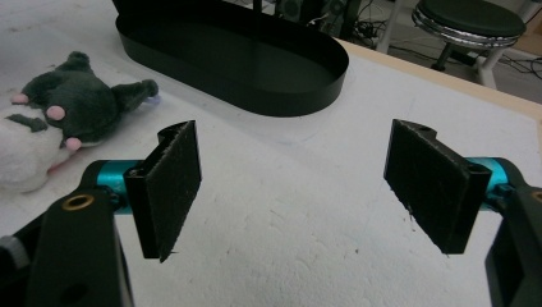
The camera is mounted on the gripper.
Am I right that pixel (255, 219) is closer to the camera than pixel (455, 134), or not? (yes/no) Yes
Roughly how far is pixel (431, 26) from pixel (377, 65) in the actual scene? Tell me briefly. Somewhere around 26.0 in.
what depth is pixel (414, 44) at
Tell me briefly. About 71.7 in from the camera.
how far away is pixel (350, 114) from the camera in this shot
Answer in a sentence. The camera is 11.3 in from pixel (350, 114).
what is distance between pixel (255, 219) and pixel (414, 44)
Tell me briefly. Roughly 80.4 in in a straight line.
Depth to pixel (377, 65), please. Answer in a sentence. It's about 14.1 in away.
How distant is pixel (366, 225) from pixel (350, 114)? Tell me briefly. Straight line: 5.0 in.
